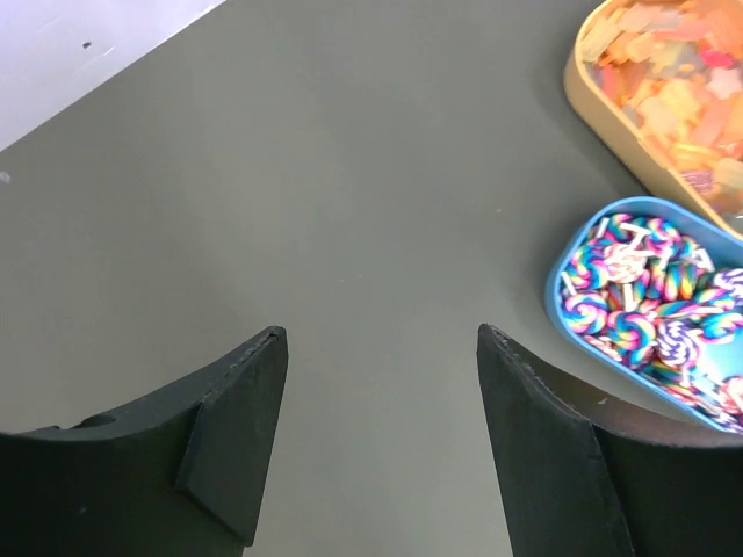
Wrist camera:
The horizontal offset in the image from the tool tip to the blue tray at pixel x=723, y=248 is 21.2 centimetres right.
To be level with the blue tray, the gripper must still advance 11.3 centimetres.
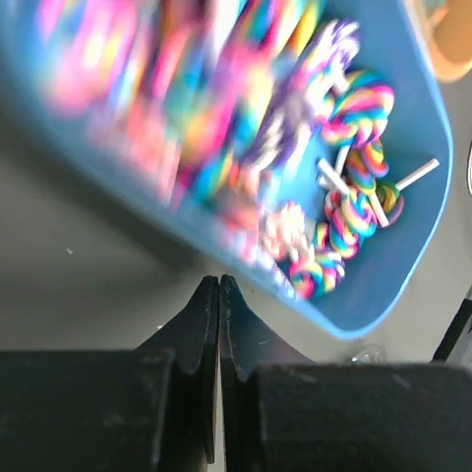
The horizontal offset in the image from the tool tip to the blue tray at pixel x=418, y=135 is 9.1 centimetres right.
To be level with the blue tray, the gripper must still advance 6.8 centimetres.
